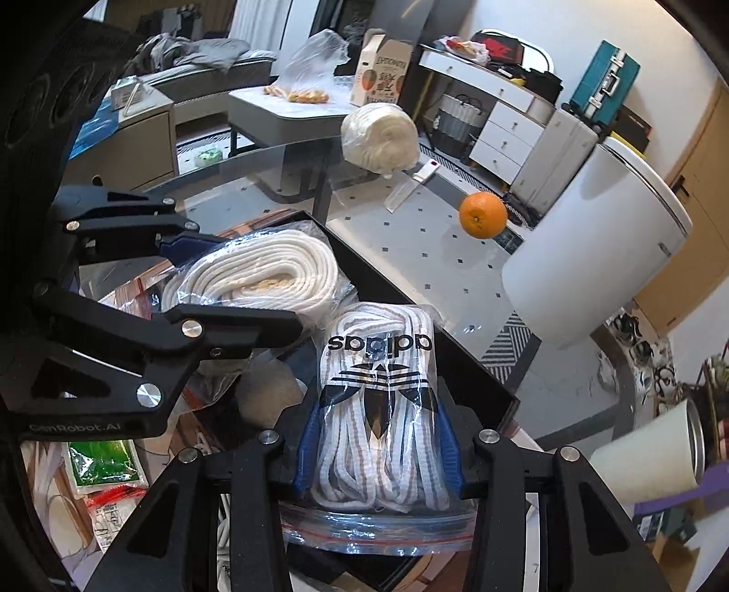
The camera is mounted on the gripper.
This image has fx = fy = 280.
point x=529, y=225 depth estimate:
57.7 in.
point x=464, y=461 z-depth:
2.8 in.
Euclidean point x=281, y=197–point x=529, y=225:
63.8 in.
point x=459, y=187 depth (from camera):
17.0 in.
point x=410, y=412 depth:
3.8 in.
